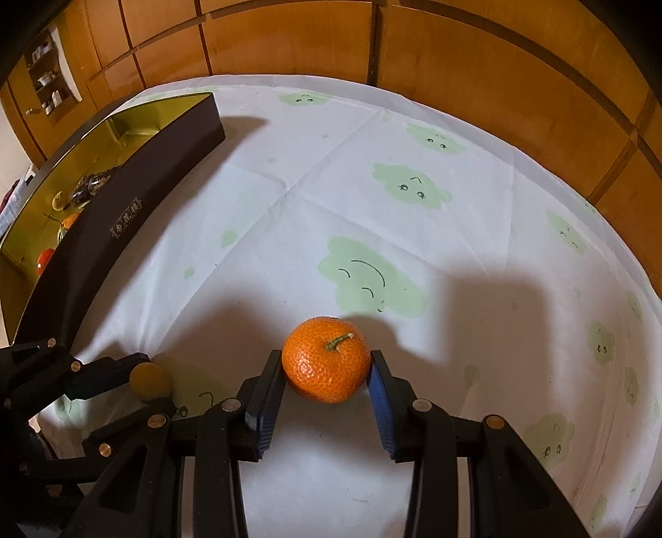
The small orange fruit at column 325, row 354 — how wide is it in reality? (in inches) Answer in a sentence.
=> To grasp the small orange fruit at column 325, row 354, the gripper must open about 1.5 in.
How far away does the small orange fruit at column 325, row 354 sit from the point where this was shot? (in inches) Answer in a sentence.
=> The distance from the camera to the small orange fruit at column 325, row 354 is 3.8 in.
